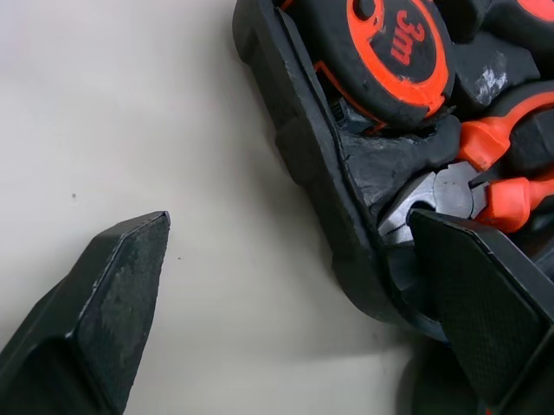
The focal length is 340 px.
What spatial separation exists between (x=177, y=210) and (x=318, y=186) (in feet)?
0.137

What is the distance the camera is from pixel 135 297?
0.074 m

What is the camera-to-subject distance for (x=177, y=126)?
0.339 feet

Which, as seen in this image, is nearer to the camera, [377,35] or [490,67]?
[377,35]

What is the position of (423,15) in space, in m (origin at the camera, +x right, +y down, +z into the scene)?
(0.049, -0.065, 0.113)

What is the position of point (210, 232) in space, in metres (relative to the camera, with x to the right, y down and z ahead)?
(-0.020, 0.008, 0.102)

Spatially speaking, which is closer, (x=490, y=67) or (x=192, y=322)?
(x=192, y=322)

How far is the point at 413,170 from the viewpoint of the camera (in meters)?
0.113

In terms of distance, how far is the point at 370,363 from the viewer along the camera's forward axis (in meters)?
0.118

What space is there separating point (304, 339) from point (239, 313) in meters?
0.024

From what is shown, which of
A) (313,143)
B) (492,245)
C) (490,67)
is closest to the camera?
(492,245)

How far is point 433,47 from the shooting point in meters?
0.113

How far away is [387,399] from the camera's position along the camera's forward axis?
120mm

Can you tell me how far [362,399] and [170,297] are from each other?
7.4cm

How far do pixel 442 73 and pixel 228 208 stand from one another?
0.280 feet

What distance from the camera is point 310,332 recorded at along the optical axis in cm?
11.0

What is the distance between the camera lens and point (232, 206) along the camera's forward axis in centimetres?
10.6

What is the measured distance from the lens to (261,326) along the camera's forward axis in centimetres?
10.4

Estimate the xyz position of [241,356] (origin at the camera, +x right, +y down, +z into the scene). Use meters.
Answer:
(-0.011, 0.044, 0.099)

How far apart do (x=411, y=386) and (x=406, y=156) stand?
0.085 metres

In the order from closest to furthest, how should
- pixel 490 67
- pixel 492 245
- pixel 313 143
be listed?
1. pixel 492 245
2. pixel 313 143
3. pixel 490 67

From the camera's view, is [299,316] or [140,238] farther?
[299,316]

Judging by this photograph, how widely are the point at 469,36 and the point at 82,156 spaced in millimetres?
143
